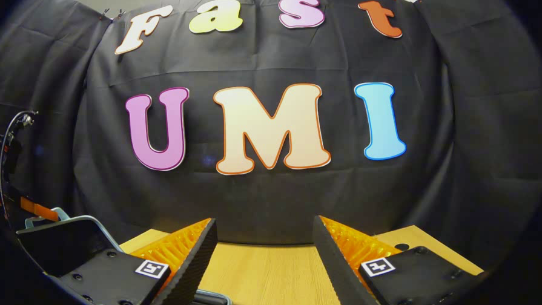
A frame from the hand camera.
### Estimate how far from the lens the spot at pixel (x=129, y=214) is.
A. 136 mm
B. 635 mm
C. 1371 mm
D. 294 mm
B

### What's the camera's distance to the spot at pixel (x=195, y=106)?
A. 594 mm
B. 366 mm
C. 226 mm
D. 139 mm
A

### Quick one: depth of the spot at pixel (x=289, y=194)?
A. 876 mm
B. 622 mm
B

### Quick one: depth of the spot at pixel (x=426, y=166)?
A. 608 mm
B. 429 mm
A

